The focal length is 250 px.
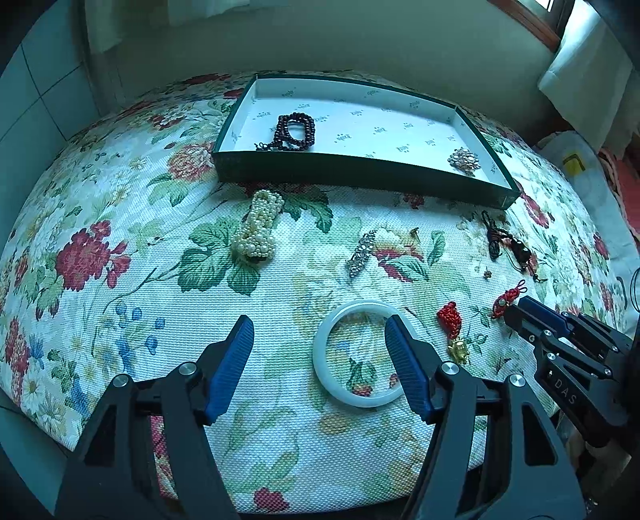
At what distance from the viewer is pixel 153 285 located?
0.500 feet

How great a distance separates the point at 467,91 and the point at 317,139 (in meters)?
0.599

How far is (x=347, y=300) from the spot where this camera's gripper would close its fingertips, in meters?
0.041

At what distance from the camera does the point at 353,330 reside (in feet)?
0.510

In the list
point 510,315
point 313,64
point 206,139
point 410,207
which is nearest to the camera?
point 510,315

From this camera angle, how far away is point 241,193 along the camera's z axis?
20.3 centimetres

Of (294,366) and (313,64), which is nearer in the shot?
(294,366)

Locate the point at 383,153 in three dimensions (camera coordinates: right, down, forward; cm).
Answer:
(7.1, -11.8, 25.4)

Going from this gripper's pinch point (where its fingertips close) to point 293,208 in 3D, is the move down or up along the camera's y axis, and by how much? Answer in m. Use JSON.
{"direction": "up", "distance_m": 0.076}

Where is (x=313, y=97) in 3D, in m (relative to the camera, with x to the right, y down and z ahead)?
(-0.010, -0.241, 0.312)

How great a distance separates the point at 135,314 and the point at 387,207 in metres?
0.227

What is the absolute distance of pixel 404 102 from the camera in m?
0.319

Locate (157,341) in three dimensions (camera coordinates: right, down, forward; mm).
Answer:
(-110, 56, 134)

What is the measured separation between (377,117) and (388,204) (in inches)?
6.87

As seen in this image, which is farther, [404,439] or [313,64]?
[313,64]

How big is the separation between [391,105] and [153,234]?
369mm

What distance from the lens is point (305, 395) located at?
13.1 cm

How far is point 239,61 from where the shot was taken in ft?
1.331

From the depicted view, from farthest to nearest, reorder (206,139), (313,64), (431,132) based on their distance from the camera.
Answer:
(313,64) > (431,132) > (206,139)

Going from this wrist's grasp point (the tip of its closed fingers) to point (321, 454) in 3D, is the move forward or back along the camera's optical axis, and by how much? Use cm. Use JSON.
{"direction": "back", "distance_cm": 1.8}

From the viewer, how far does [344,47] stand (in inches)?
16.51

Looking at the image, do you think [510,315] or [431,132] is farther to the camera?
[431,132]

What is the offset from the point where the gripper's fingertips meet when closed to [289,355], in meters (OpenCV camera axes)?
(-0.019, 0.025, 0.013)

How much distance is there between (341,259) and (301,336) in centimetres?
6.4

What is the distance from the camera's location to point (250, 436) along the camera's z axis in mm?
114

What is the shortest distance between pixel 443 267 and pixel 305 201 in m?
0.130

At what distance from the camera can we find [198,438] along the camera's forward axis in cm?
4.7
